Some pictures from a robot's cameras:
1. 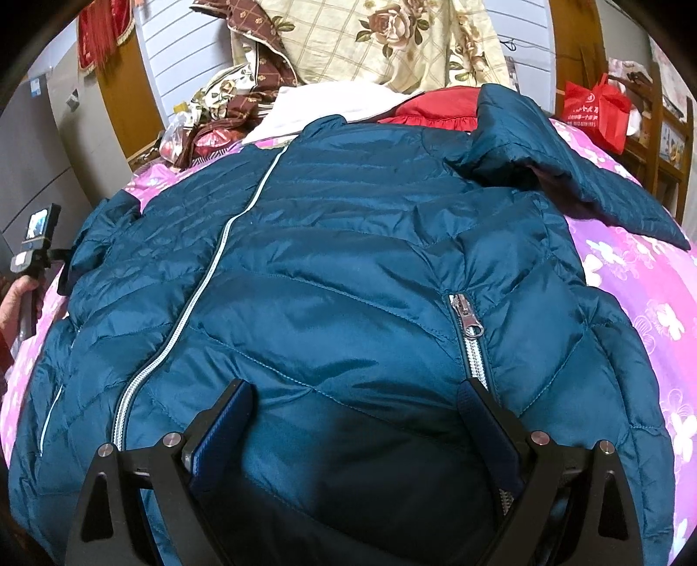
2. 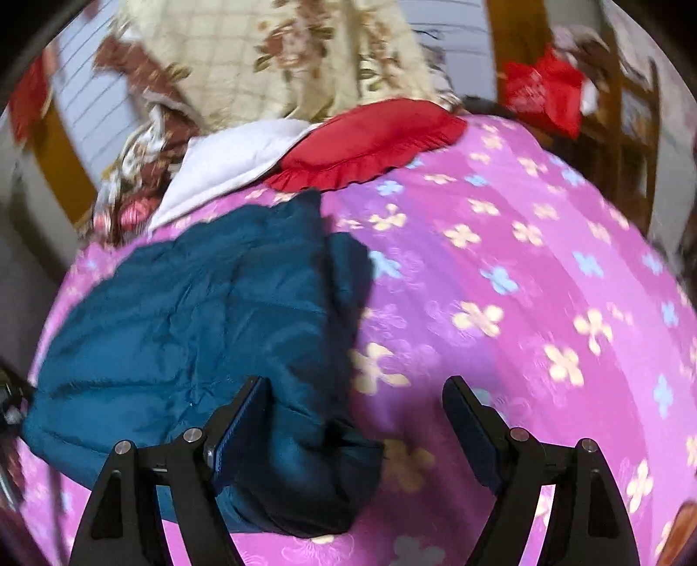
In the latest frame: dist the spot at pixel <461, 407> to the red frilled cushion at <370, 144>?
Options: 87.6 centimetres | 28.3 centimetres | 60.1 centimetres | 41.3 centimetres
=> 41.3 centimetres
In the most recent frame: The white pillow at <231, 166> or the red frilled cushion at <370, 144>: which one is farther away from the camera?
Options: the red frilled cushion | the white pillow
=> the white pillow
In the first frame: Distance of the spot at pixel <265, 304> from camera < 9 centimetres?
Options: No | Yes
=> No
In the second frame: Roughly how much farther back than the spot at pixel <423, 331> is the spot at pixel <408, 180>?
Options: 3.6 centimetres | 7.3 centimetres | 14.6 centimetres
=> 14.6 centimetres
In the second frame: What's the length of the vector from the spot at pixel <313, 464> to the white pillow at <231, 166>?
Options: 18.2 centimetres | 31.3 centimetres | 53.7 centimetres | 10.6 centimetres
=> 53.7 centimetres
